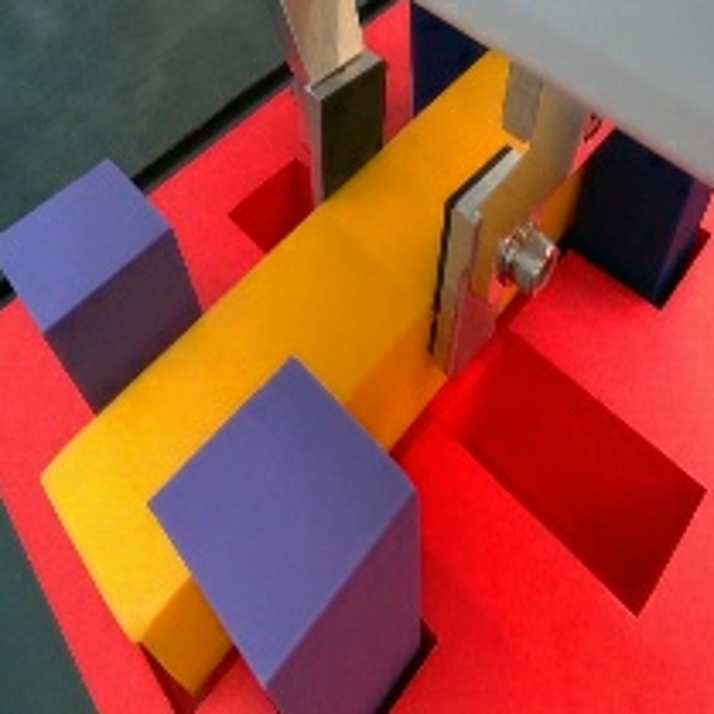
### Is the spot at x=5, y=73 more than 500 mm from where the picture was taken?
No

### What's the camera's distance to the spot at x=322, y=387 in mm? Tell me briefly.
Looks like 88 mm.

### Next, the distance between the spot at x=5, y=73 and the spot at x=322, y=387. Report lengths in mm. Tell me briefly.
Close to 278 mm.

### Along the viewing direction, how far away is the spot at x=589, y=616 in mm? Tell me briefly.
119 mm or so.

### Based on this photo, what's the distance between the spot at x=449, y=169 and the spot at x=220, y=445 in mm? Tell me briefly.
~89 mm

### How far off is the spot at x=449, y=169 from whoever took this picture in mm? Answer in a sentence.
The camera is 143 mm from the spot at x=449, y=169.

### distance from camera to the spot at x=186, y=49 in mm? Answer in a sentence.
The spot at x=186, y=49 sits about 315 mm away.

### distance from camera to the spot at x=220, y=445 in mm? Tell me briefly.
Somewhere near 85 mm.

